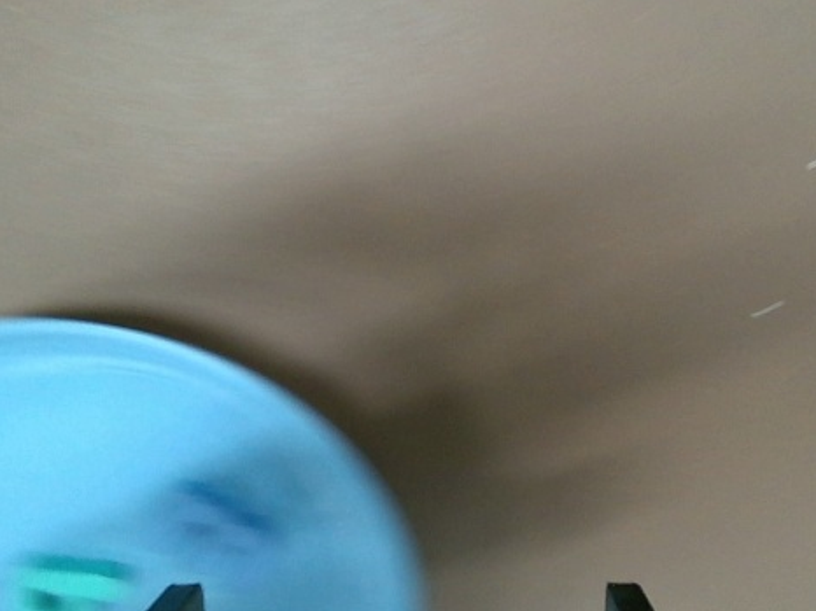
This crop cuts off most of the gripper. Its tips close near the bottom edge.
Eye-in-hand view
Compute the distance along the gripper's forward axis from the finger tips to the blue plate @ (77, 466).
45 mm.

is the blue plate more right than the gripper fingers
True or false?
False.

